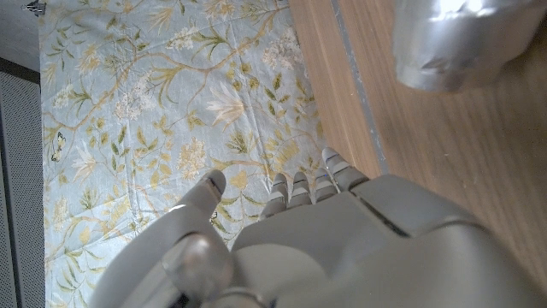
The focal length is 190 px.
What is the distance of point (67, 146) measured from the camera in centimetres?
56.3

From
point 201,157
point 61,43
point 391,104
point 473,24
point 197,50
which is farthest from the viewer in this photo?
point 61,43

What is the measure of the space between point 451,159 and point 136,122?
0.614 meters

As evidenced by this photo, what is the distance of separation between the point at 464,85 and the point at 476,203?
88 millimetres

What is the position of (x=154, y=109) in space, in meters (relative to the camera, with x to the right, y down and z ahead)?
(-0.306, -0.121, 0.505)

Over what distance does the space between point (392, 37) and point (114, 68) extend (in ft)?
2.366

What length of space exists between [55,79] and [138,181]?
1.620 feet

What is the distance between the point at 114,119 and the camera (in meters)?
0.524

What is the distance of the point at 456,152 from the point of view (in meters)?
0.131

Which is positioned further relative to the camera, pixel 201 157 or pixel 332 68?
pixel 201 157

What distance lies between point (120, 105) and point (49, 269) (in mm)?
446

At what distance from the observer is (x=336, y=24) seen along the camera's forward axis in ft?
0.871

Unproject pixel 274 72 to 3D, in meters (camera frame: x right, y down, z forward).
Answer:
(0.014, -0.211, 0.506)

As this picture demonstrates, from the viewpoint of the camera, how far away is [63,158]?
56.1cm

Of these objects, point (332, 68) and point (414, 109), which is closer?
point (414, 109)

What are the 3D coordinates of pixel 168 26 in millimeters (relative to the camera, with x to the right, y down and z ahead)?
(-302, -365, 570)

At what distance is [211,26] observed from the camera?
54.7 centimetres

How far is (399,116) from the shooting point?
182mm

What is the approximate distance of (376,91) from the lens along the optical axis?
209 millimetres

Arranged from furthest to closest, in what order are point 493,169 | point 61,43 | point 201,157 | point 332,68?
point 61,43, point 201,157, point 332,68, point 493,169

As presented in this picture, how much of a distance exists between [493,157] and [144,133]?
59.8 cm

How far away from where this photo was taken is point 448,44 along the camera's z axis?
0.234 feet

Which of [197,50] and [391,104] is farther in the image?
[197,50]
